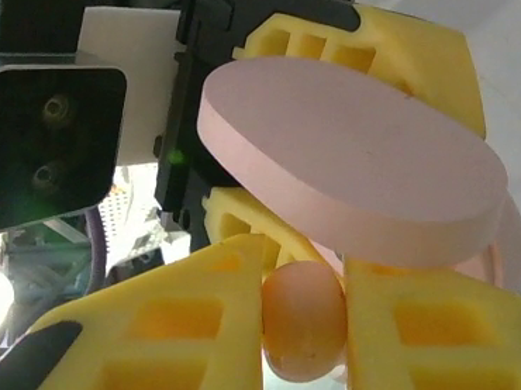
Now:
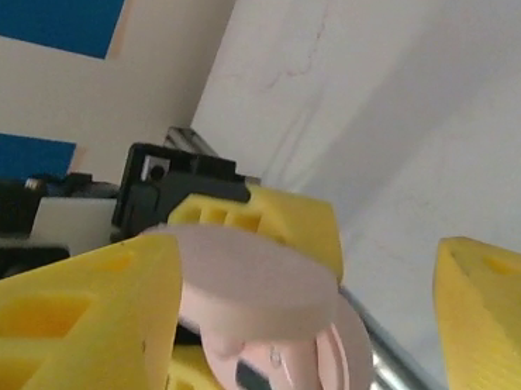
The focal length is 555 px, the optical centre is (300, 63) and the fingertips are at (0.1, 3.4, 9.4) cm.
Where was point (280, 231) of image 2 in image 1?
[404, 76]
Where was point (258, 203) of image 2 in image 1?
[371, 33]
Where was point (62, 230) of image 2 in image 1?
[114, 48]
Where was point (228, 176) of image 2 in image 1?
out of view
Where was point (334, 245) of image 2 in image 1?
[474, 97]
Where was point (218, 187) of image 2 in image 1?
[313, 7]
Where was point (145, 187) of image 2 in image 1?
out of view
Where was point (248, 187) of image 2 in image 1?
[356, 11]
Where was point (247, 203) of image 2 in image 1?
[354, 32]
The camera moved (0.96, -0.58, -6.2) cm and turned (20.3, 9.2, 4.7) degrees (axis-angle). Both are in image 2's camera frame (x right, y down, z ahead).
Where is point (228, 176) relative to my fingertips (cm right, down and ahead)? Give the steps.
Same point in image 1: out of view, so can't triangulate
Depth by eye ≈ 23.2 cm
Right of the camera = (x − centre x) × depth / focal length = (228 − 300) × 23.2 / 555 = -3.0 cm
Down from the camera = (y − centre y) × depth / focal length = (176 − 63) × 23.2 / 555 = 4.7 cm
Offset = (right, down, depth) − fingertips = (-3.0, 4.7, 23.2) − (0.1, 3.4, 9.4) = (-3.1, 1.3, 13.8) cm
Between the fingers? no
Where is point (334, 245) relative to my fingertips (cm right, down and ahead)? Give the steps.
Same point in image 1: (474, 97)
Lens distortion: small
Corrected for the turn = (474, 97) rotated by (-20.3, -9.2, -4.7) degrees = (400, 290)
Shift in x = 400 − 334 = 66 px
Pixels from centre = 400 − 300 = 100 px
Depth = (focal length × move right − pixels from centre × move ahead) / shift = (555 × 0.96 − 100 × (-6.2)) / 66 = (532.8 − (-620)) / 66 = 1152.8 / 66 = 17.5 cm
Right of the camera = (x − centre x) × depth / focal length = (334 − 300) × 17.5 / 555 = 1.1 cm
Down from the camera = (y − centre y) × depth / focal length = (245 − 63) × 17.5 / 555 = 5.7 cm
Offset = (right, down, depth) − fingertips = (1.1, 5.7, 17.5) − (0.1, 3.4, 9.4) = (1.0, 2.3, 8.1) cm
Between the fingers? no
